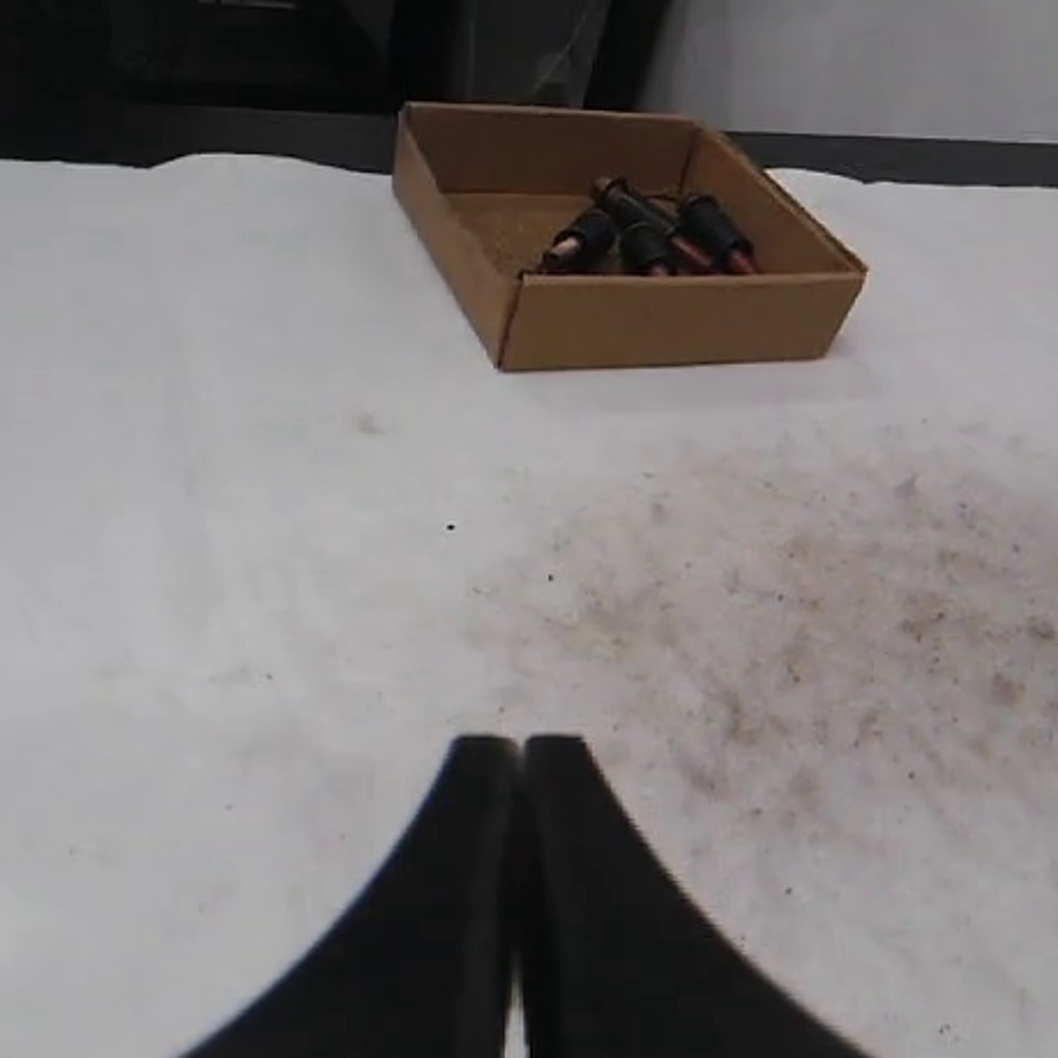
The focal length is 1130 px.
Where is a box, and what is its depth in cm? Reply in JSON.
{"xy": [674, 321], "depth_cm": 43.7}
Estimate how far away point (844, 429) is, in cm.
44.2
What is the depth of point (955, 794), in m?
0.309
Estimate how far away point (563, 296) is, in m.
0.410
